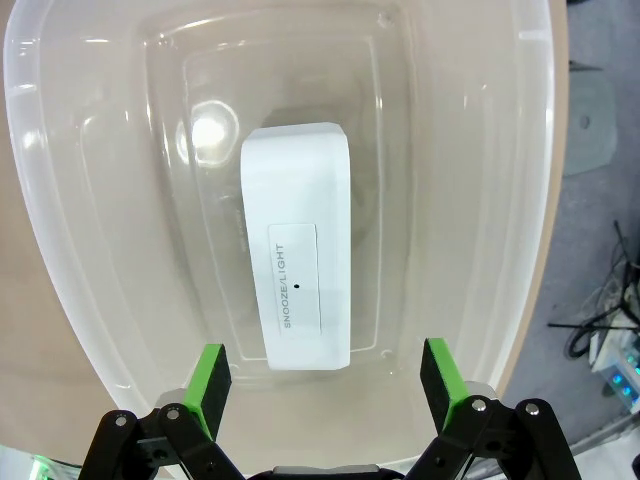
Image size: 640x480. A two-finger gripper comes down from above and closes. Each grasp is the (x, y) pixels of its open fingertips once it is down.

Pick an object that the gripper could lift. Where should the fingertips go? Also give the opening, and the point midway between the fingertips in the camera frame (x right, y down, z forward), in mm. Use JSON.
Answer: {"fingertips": [[239, 252], [363, 244]], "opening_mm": 67, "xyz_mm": [-10, 0, 195]}

